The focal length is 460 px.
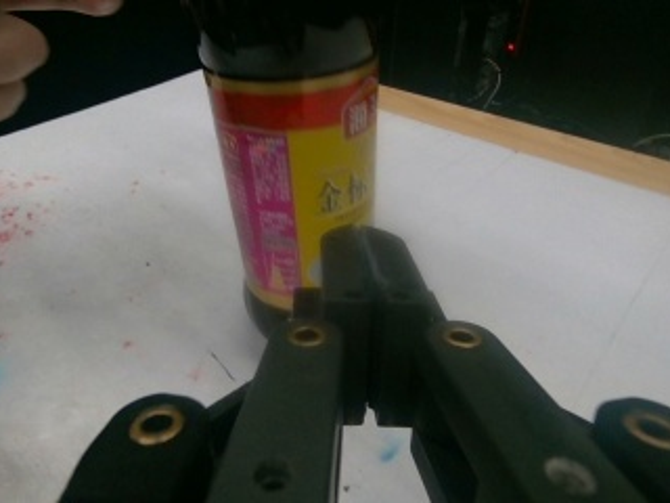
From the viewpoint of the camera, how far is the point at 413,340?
7.9cm

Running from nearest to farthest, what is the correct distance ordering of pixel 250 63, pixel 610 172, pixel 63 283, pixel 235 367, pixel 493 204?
pixel 250 63 → pixel 235 367 → pixel 63 283 → pixel 493 204 → pixel 610 172

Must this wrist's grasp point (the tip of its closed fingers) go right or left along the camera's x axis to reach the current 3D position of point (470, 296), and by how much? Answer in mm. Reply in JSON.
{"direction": "right", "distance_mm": 68}

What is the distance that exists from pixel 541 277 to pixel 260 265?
165mm

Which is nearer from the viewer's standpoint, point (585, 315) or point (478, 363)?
point (478, 363)

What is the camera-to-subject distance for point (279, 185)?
15.9cm

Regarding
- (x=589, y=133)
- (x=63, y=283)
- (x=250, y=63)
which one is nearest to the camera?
(x=250, y=63)

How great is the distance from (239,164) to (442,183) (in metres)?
0.21

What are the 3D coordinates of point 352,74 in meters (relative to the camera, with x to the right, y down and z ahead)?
(0.006, -0.056, 0.145)

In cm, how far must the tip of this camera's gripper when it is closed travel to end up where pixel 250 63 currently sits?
7.4

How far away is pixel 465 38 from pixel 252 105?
1694mm

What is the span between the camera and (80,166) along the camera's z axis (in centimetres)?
37.8

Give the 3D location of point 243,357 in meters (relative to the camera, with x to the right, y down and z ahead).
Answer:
(-0.044, 0.052, 0.221)

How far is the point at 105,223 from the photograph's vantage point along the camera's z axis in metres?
0.31

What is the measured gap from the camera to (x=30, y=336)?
0.768ft

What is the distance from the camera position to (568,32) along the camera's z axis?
1.63 metres

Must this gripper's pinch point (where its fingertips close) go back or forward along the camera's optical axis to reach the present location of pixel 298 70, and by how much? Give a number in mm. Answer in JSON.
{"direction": "forward", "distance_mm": 24}

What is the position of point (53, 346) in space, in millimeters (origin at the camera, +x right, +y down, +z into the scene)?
(-144, 49, 228)

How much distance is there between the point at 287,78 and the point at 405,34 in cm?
150.0

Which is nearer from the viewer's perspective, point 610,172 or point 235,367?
point 235,367

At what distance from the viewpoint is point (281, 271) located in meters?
0.18

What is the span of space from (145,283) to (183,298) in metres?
0.03

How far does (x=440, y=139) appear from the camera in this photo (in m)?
0.40

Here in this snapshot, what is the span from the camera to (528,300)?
0.25 metres

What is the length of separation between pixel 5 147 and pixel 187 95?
183 millimetres

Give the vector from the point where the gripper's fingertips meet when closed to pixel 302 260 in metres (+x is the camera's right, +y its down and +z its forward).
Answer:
(-0.018, -0.003, 0.067)

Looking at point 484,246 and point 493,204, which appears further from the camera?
point 493,204
